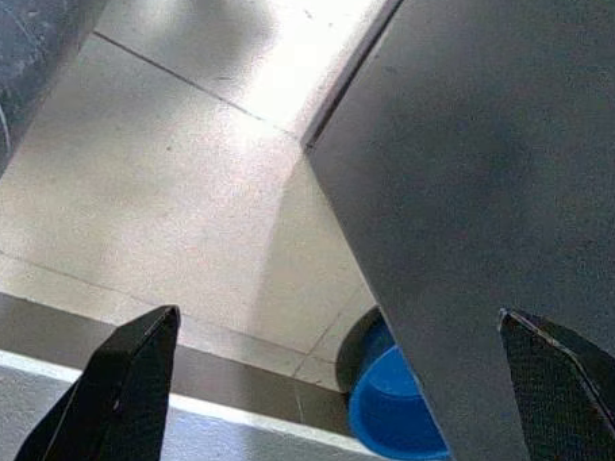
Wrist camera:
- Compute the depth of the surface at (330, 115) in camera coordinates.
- 66.5 cm
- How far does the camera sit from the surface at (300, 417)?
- 83.3 cm
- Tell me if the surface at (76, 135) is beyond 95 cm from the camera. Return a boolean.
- False
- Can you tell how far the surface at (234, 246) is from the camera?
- 74.5 cm
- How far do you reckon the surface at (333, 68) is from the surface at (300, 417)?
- 51.4 cm
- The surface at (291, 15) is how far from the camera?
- 60.1 cm
